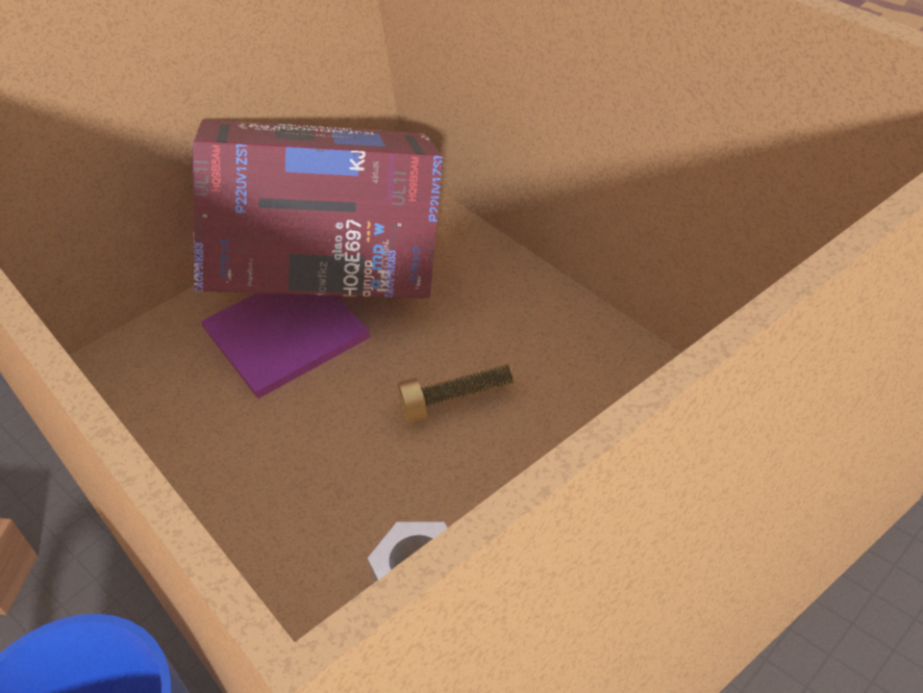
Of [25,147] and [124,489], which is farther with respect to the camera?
[25,147]

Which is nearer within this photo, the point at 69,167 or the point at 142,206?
the point at 69,167

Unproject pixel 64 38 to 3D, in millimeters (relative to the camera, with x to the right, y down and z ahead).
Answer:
(-197, -153, 498)

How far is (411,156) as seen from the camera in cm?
53.3

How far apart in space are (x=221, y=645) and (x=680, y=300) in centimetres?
33.6

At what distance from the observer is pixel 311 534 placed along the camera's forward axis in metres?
0.49

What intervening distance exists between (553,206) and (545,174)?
0.066 feet

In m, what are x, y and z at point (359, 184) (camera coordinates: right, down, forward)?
(-0.055, -0.086, 0.534)

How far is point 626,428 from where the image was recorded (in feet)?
0.78

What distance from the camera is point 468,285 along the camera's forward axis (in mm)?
604

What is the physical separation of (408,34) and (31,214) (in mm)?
239

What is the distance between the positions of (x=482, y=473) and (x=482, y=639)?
0.26 metres

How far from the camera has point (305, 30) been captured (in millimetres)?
585

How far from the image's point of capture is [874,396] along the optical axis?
345mm

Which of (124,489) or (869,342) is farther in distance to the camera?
(869,342)

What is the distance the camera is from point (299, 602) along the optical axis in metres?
0.46

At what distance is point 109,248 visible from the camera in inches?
22.68
